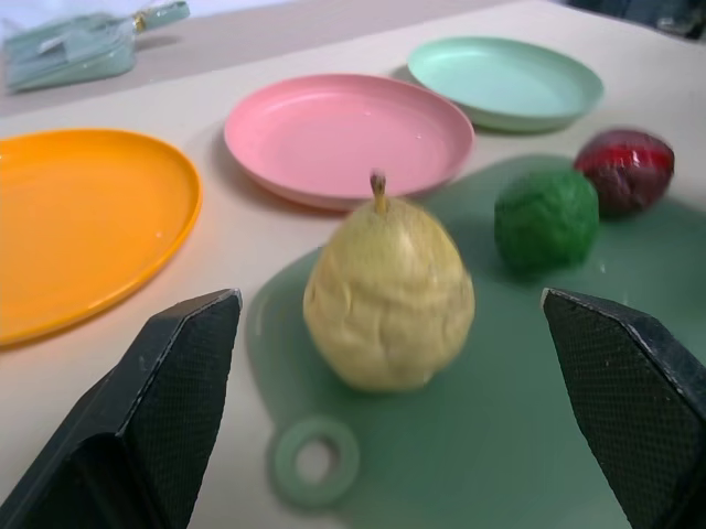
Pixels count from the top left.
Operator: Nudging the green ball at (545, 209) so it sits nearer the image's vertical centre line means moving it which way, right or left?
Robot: Left.
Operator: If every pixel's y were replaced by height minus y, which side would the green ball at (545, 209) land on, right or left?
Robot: Right.
